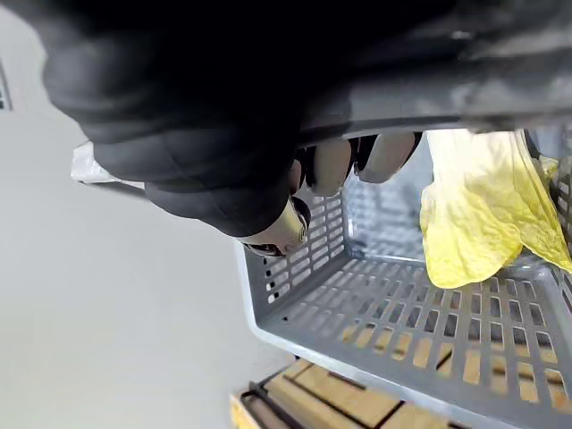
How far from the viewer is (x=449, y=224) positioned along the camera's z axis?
266mm

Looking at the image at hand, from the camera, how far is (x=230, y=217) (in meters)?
0.073

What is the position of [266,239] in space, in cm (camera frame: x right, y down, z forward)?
(-0.4, 0.5, 9.1)

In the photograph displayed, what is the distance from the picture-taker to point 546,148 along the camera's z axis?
0.732 ft

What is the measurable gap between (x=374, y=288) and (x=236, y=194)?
27.8 cm

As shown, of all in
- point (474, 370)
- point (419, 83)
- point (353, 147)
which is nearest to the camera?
point (419, 83)

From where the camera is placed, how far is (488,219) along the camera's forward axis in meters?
0.243

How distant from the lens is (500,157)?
0.234 meters

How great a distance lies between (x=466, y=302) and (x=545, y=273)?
0.088 metres

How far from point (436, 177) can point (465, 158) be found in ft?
0.095

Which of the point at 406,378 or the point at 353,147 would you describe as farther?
the point at 406,378

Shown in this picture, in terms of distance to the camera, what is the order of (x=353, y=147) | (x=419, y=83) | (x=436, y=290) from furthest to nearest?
(x=436, y=290) → (x=353, y=147) → (x=419, y=83)

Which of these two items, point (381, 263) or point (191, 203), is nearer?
point (191, 203)

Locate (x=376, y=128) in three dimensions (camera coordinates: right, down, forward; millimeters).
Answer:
(25, -24, 68)

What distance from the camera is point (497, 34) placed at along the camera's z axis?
1.93 inches

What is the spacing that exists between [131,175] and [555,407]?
0.266 m

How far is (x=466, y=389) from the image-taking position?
0.190 metres

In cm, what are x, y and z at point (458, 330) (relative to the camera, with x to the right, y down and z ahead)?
(15.4, 9.1, 23.0)

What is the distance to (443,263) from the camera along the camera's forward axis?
26.8 cm

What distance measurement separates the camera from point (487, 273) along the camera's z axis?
0.800 ft

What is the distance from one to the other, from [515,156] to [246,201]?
26.7 cm
